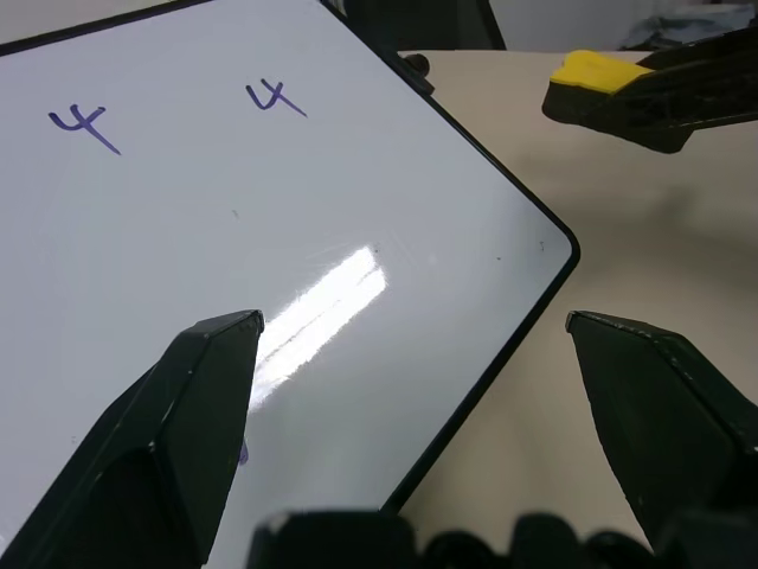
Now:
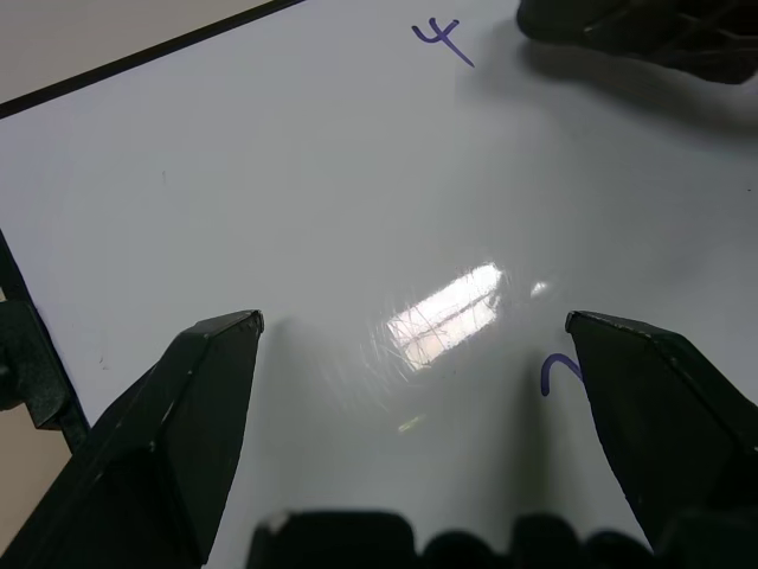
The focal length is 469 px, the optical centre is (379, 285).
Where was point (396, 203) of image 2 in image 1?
[83, 279]
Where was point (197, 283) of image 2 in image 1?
out of view
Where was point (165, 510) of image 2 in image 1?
on the gripper
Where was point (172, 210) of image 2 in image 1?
out of view
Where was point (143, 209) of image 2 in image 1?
out of view
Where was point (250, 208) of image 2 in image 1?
out of view
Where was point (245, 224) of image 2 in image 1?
out of view
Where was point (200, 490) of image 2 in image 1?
on the gripper
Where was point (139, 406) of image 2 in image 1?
on the gripper
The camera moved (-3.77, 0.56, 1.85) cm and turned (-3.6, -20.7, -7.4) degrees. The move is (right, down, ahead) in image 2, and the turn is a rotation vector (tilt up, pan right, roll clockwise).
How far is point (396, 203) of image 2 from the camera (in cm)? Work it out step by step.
In image 1: (83, 279)
Lens distortion: small
Without the rotation = (83, 279) rotated by (3.6, 20.7, 7.4) degrees = (286, 229)
Parallax in x = 286 - 396 = -110 px
Pixels from centre = 286 - 379 = -93 px
Depth = (focal length × move right - pixels from centre × move ahead) / parallax = (469 × (-3.77) - (-93) × 1.85) / (-110) = (-1768.13 - (-172.05)) / (-110) = -1596.08 / (-110) = 14.5 cm
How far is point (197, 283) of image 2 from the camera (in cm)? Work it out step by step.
In image 1: out of view, so can't triangulate
Depth by eye ≈ 12.6 cm
